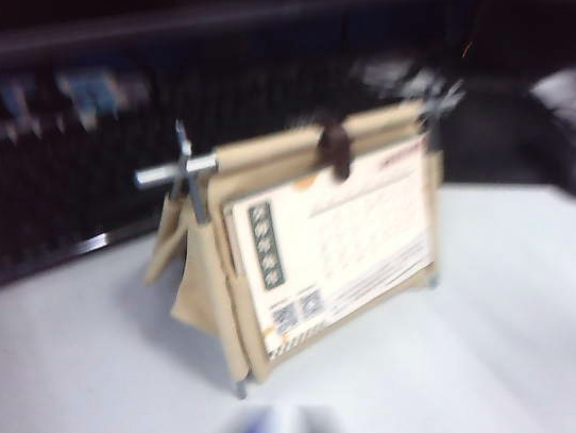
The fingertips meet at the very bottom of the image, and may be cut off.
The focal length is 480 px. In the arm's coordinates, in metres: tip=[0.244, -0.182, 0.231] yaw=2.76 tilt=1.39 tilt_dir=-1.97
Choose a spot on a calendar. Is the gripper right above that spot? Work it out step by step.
Calendar: pixel (202, 295)
Spot straight below the gripper: below the picture
Offset right in the picture ~ -0.057 m
Offset up in the picture ~ 0.153 m
Picture right, in the arm's axes = (cos(yaw), sin(yaw)) = (cos(2.76), sin(2.76)) = (-0.928, 0.372)
Picture up, in the arm's axes = (-sin(yaw), cos(yaw)) = (-0.372, -0.928)
Move = offset right * picture right + offset up * picture up = -0.057 * (-0.928, 0.372) + 0.153 * (-0.372, -0.928) = (-0.004, -0.163) m
Target = tip + move = (0.244, -0.182) + (-0.004, -0.163) = (0.240, -0.345) m
Distance to move = sqrt((-0.004)**2 + (-0.163)**2) = 0.163 m
Lined up (within 0.02 m)? 0.163 >= 0.02, so no
